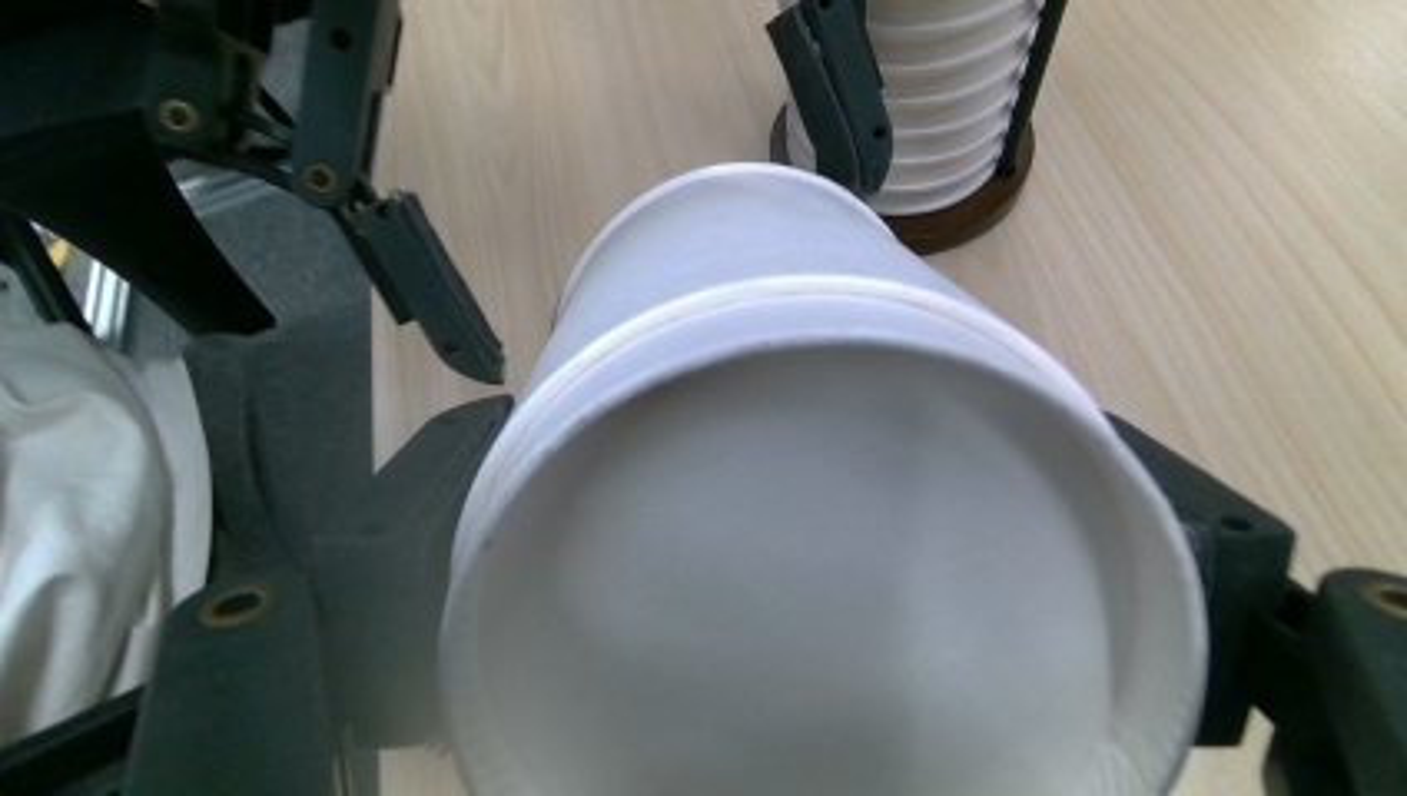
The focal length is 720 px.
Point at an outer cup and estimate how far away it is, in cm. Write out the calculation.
Pixel: (824, 578)
Endpoints: (479, 480), (1146, 480)
Span in the image = 1146 - 479 = 667 px
Actual span ≈ 5.9 cm
Distance from the camera = focal length · actual span / span in the image = 720 · 5.9 / 667 = 6.4 cm
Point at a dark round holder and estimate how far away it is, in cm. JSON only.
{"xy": [944, 227], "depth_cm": 27.7}
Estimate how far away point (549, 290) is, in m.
0.311
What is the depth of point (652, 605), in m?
0.071
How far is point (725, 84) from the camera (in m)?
0.349
